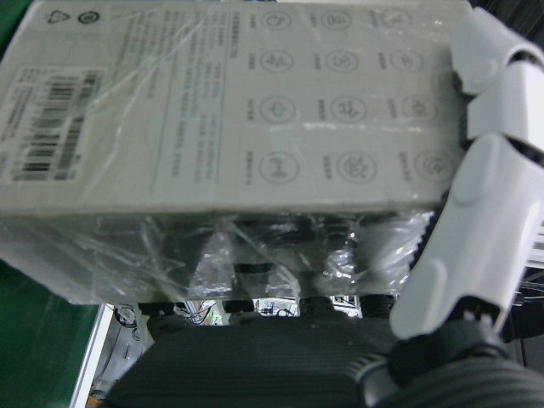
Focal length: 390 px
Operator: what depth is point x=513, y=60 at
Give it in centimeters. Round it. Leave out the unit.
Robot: 15
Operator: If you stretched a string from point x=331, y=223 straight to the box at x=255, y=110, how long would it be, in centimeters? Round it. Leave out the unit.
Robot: 6
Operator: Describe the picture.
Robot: A robotic hand with a white thumb and black parts holds a pale box in clear plastic wrap, printed with a barcode and rows of round icons.
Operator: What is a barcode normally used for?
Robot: Identifying a product by scanning.
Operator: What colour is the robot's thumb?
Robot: The thumb is mostly white with black parts.
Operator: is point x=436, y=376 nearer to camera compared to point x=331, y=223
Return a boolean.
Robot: True
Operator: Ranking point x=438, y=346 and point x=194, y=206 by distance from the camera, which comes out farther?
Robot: point x=194, y=206
